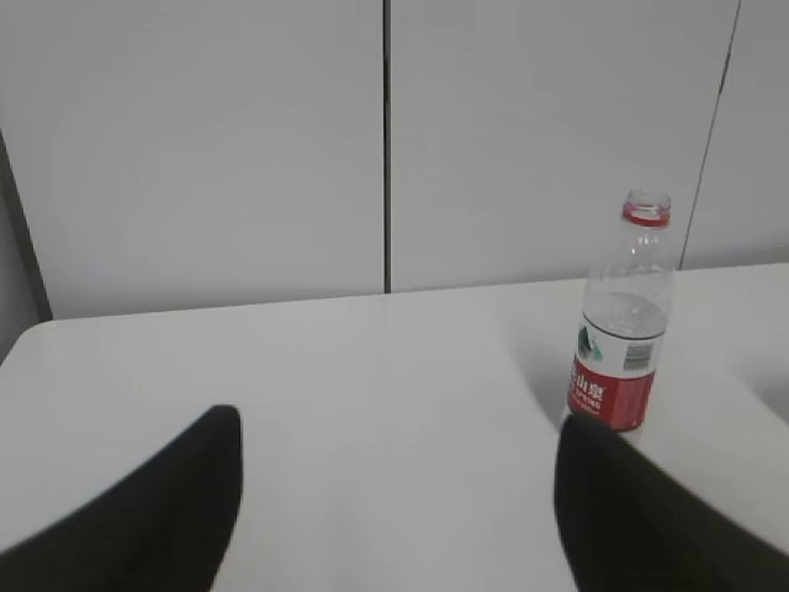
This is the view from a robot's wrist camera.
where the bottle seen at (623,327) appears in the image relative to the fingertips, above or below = above
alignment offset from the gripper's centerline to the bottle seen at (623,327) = right: 14.9 cm; down: 10.3 cm
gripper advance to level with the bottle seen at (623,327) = 27.5 cm
